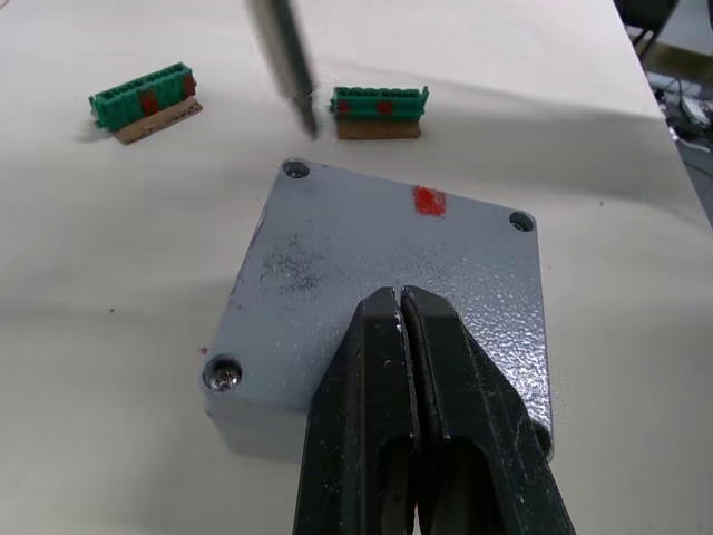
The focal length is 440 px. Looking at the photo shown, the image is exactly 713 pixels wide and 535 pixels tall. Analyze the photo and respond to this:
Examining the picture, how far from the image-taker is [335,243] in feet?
0.363

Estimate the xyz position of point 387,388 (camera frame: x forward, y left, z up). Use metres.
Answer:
(0.063, -0.004, -0.018)

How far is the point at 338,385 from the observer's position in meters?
0.073

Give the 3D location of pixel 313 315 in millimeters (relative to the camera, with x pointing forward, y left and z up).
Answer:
(97, 10, -11)

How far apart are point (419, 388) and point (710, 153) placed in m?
1.635

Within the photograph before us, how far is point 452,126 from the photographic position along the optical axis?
224 millimetres

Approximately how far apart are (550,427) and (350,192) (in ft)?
0.246

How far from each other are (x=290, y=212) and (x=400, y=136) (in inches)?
4.59

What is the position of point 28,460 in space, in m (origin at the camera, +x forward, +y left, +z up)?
(0.110, 0.084, -0.049)

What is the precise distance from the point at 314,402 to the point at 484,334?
0.151ft

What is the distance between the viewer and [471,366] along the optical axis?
69 millimetres

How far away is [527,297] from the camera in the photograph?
0.111 m

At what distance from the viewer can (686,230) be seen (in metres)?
0.205

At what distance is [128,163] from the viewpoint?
0.179 meters

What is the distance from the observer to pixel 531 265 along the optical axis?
118mm

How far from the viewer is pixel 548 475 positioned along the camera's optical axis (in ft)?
0.182

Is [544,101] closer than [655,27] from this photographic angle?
Yes

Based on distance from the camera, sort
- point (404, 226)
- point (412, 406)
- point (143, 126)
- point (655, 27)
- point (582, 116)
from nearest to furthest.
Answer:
1. point (412, 406)
2. point (404, 226)
3. point (143, 126)
4. point (582, 116)
5. point (655, 27)

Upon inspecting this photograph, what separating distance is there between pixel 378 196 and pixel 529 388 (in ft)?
0.204

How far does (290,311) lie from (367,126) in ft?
0.447

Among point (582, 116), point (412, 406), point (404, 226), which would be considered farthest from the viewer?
point (582, 116)

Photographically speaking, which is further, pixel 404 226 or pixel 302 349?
pixel 404 226

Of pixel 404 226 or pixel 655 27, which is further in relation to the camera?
pixel 655 27
